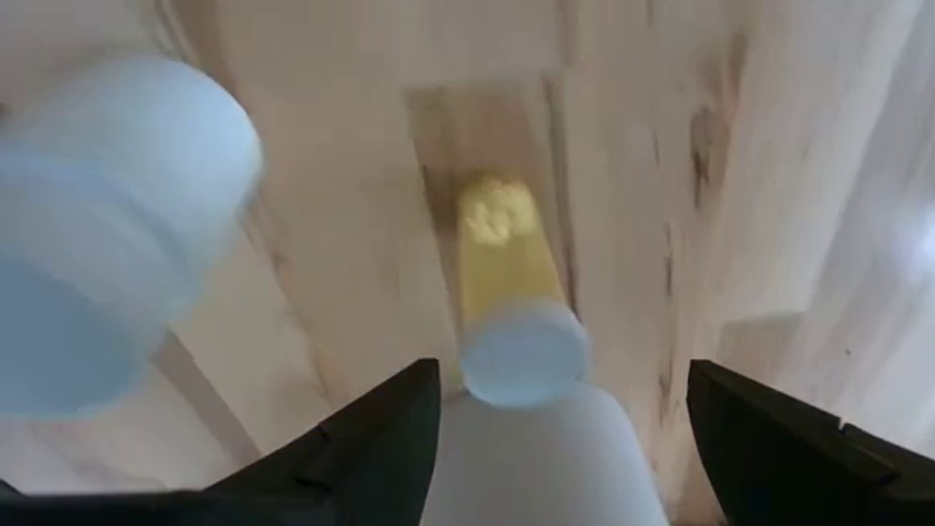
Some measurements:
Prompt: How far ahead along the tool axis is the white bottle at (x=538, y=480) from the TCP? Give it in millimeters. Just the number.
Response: 43

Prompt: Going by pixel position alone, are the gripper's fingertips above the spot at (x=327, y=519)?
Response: yes

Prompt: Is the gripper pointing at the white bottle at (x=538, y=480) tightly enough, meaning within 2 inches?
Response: no

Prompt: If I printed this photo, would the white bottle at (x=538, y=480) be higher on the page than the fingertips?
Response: no

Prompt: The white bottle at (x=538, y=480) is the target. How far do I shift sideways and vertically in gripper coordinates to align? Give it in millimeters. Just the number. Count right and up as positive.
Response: [-5, -64]

